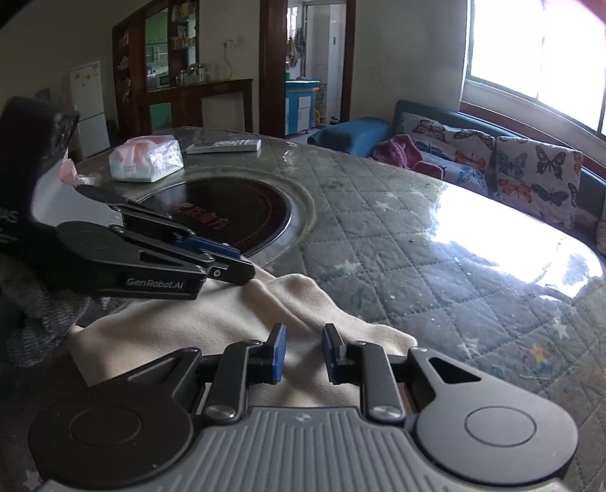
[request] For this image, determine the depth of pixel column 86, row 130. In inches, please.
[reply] 109.9 inches
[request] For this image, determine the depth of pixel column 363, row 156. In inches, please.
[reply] 50.6 inches
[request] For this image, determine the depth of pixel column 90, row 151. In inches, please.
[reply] 117.8 inches
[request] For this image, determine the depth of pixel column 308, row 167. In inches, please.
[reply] 18.1 inches
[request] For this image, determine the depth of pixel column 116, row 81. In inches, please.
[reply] 120.9 inches
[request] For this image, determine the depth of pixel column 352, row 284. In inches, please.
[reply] 9.4 inches
